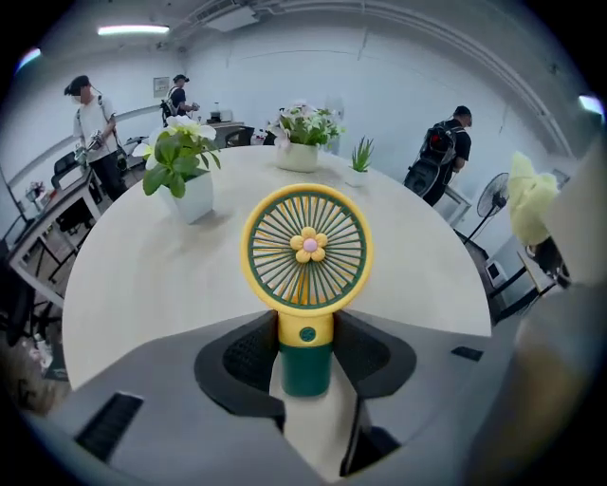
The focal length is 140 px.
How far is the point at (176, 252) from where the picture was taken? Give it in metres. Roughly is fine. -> 0.16
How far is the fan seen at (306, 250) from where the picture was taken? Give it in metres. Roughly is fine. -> 0.10
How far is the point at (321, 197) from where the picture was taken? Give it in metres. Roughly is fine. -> 0.10
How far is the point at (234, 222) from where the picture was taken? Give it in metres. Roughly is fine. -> 0.21
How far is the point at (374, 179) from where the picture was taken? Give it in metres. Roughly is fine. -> 0.47
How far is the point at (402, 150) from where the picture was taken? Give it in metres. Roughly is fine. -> 1.79
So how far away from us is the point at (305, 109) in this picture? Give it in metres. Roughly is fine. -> 0.28
